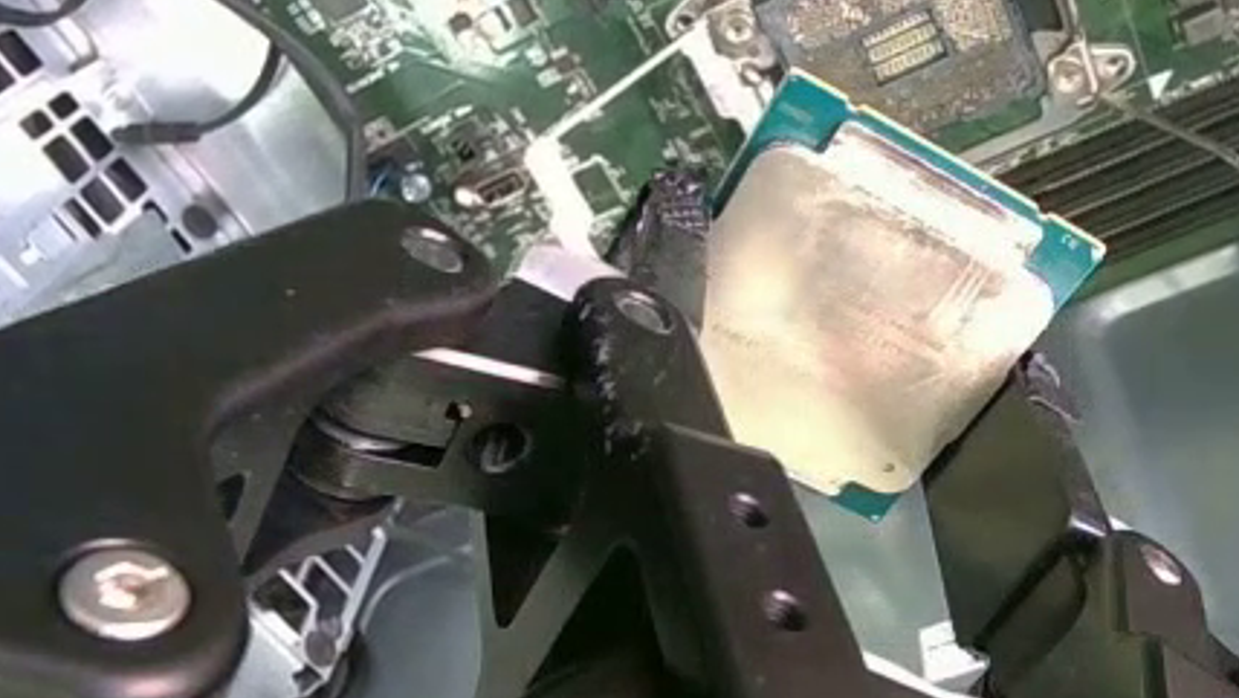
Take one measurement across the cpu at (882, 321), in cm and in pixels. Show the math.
Physical size ≈ 4.1 cm
Edges: (714, 223), (996, 388)
Size in pixels = √((996 − 714)² + (388 − 223)²) = 327 px
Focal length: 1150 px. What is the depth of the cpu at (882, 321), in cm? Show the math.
Distance from the camera = focal length × physical size / size in pixels = 1150 × 4.1 / 327 = 14.4 cm
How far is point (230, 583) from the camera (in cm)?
6.5
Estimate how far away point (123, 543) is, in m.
0.06
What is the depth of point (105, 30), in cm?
30.3
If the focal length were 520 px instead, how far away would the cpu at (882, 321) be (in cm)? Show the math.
Distance from the camera = focal length × physical size / size in pixels = 520 × 4.1 / 327 = 6.5 cm
